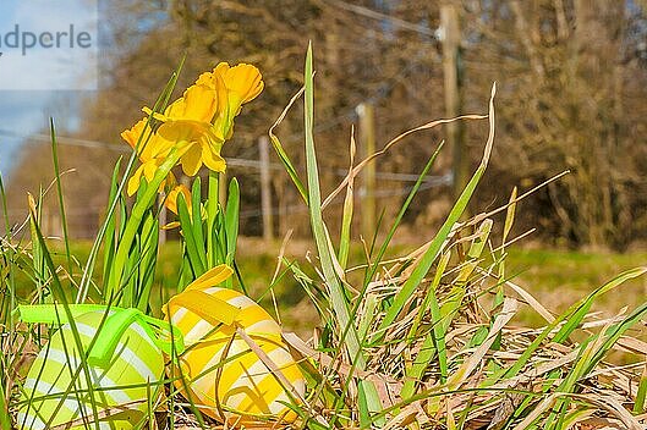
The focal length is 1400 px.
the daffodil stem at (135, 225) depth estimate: 49.1 cm
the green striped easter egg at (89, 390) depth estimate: 42.1 cm
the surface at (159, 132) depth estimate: 49.0 cm
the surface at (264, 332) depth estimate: 48.5 cm
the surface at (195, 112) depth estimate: 48.4 cm
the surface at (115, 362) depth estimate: 45.7 cm
